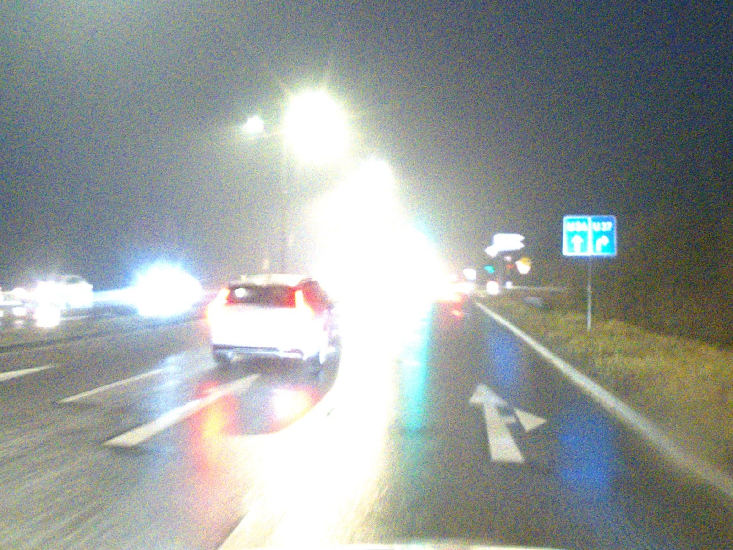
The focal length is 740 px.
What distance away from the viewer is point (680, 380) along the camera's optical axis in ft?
32.1

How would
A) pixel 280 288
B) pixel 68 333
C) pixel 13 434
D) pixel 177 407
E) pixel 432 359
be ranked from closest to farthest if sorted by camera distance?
pixel 13 434
pixel 177 407
pixel 280 288
pixel 432 359
pixel 68 333

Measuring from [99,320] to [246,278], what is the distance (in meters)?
10.1

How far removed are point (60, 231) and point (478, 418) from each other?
56.6m

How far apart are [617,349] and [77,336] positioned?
37.2ft

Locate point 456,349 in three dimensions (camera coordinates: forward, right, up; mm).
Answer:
(16347, 2004, -1571)

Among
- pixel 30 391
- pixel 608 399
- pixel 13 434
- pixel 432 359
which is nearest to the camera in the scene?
pixel 13 434

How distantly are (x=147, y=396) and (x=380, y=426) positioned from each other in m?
3.24

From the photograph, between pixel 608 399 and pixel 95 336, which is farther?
pixel 95 336

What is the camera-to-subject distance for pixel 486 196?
68.2 meters

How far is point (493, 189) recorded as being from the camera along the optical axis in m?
68.1

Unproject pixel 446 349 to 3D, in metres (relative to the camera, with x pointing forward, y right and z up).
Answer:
(16.52, 1.80, -1.58)

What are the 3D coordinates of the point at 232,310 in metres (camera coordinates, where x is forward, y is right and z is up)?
(11.03, -1.99, -0.50)

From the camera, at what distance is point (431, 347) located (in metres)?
16.9

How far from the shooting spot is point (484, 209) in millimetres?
68428

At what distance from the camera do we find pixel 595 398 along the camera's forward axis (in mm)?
9897

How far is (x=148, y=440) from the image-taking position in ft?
22.4

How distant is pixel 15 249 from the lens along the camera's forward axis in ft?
177

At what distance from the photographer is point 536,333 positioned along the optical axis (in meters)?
19.1

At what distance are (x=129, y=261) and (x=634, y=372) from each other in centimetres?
6548

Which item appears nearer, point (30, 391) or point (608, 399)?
point (30, 391)

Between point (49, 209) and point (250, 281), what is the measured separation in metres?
51.6

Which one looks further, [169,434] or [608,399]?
[608,399]
